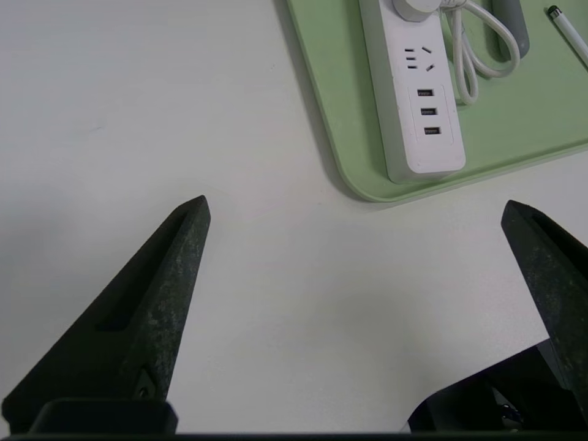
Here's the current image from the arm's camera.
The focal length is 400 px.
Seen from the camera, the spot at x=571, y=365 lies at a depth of 8.7 centimetres.
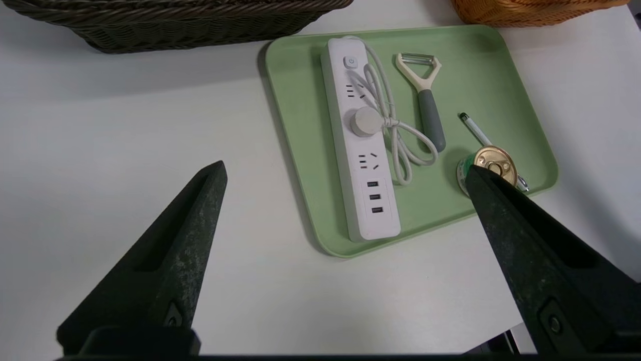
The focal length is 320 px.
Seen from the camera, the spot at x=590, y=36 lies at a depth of 59.3 centimetres.
